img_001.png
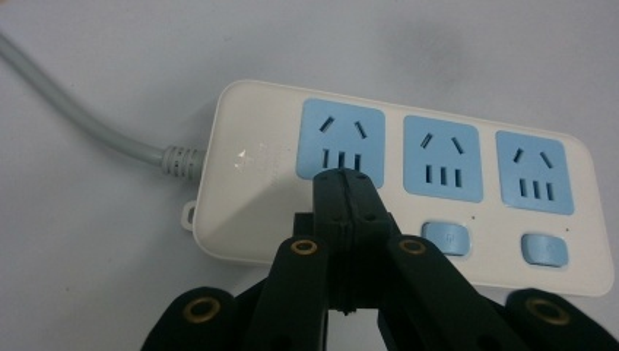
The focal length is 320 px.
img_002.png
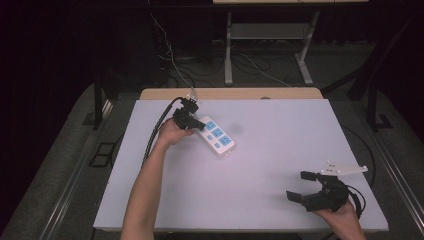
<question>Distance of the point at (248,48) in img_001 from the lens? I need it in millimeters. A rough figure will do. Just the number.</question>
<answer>166</answer>
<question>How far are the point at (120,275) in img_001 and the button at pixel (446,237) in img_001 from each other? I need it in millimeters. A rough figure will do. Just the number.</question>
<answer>129</answer>
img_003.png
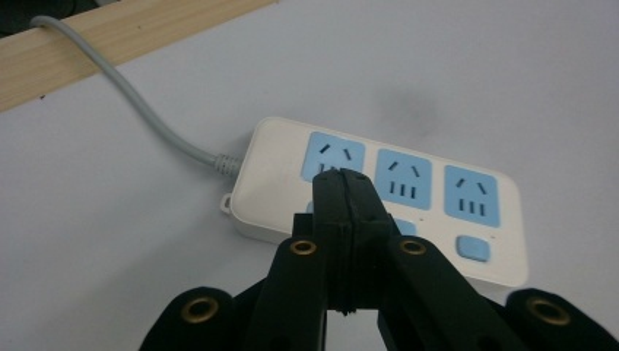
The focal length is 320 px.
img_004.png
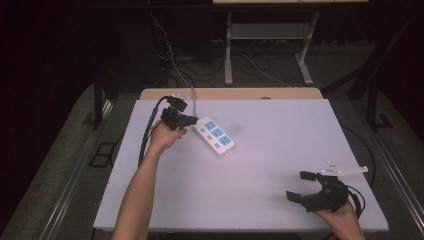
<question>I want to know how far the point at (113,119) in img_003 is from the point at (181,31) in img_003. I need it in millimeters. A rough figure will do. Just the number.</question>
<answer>116</answer>
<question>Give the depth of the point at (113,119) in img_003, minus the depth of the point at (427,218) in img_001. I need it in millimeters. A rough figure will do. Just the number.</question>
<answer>93</answer>
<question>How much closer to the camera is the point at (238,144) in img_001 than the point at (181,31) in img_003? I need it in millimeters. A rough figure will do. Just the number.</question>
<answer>164</answer>
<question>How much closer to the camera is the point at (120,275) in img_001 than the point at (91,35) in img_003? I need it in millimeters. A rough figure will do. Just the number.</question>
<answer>142</answer>
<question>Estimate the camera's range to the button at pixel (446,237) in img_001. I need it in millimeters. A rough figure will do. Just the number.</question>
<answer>119</answer>
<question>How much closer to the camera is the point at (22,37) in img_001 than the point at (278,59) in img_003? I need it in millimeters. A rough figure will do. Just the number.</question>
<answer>107</answer>
